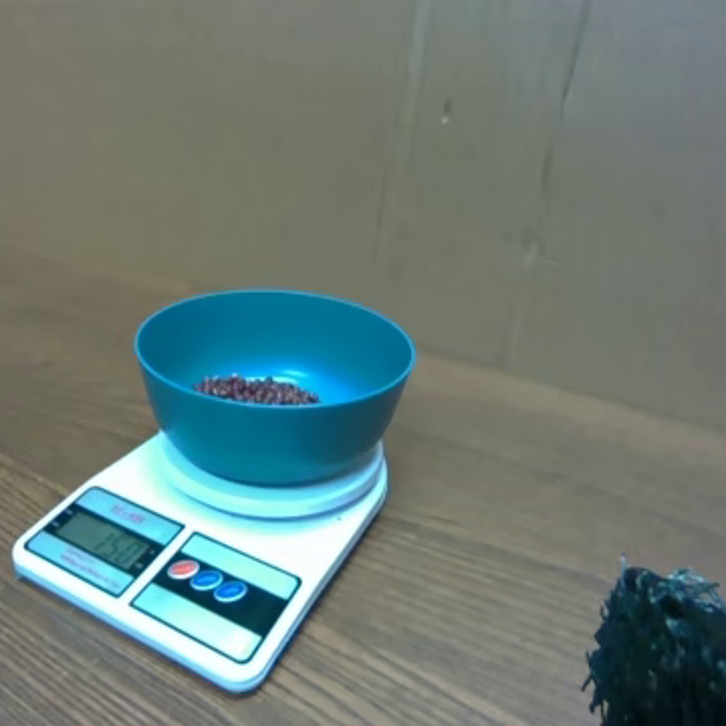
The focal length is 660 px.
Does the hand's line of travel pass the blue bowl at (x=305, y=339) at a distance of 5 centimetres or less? no
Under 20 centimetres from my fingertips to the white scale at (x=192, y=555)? no
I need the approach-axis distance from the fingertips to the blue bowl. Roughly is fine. 36 centimetres
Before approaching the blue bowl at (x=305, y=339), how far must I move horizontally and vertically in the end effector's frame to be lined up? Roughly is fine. 1 centimetre right and 11 centimetres down
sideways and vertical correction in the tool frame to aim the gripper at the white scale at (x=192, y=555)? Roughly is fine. 5 centimetres left and 16 centimetres down
